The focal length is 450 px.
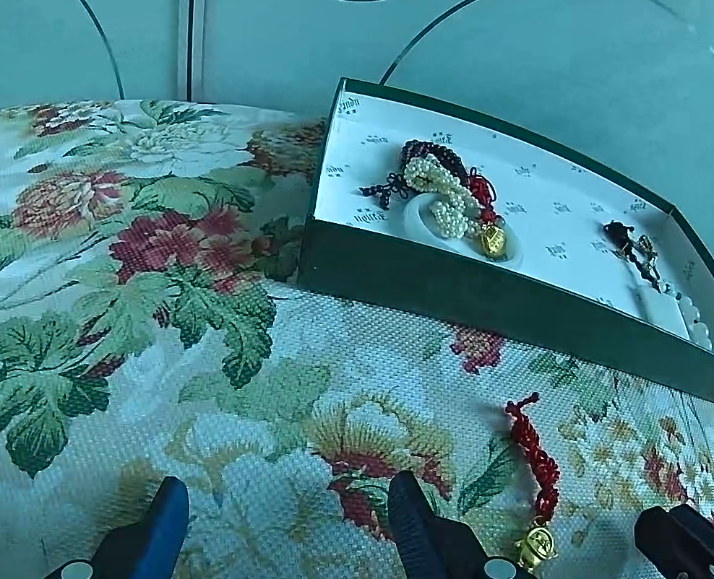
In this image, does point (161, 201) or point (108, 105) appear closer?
point (161, 201)

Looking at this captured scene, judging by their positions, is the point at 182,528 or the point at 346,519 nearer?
the point at 182,528

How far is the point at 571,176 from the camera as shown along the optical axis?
348 mm

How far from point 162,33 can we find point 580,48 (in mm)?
356

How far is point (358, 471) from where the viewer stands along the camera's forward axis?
0.436ft

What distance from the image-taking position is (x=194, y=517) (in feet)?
0.36

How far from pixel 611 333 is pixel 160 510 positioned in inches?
7.77

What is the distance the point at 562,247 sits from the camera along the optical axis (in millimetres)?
274

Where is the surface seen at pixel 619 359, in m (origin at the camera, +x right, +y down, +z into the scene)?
(0.136, 0.028, 0.197)

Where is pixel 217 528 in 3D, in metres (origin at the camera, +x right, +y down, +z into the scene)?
(-0.039, 0.068, 0.109)

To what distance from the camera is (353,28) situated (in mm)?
322

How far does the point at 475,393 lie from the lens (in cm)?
16.8

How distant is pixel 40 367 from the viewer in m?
0.13

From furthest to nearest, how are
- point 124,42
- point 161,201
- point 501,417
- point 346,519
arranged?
1. point 124,42
2. point 161,201
3. point 501,417
4. point 346,519

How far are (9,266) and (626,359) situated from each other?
30.5 centimetres

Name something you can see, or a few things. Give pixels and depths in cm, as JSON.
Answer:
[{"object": "floral cloth", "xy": [9, 296], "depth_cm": 14.9}]

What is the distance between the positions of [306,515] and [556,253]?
0.23m

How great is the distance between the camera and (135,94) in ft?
1.15
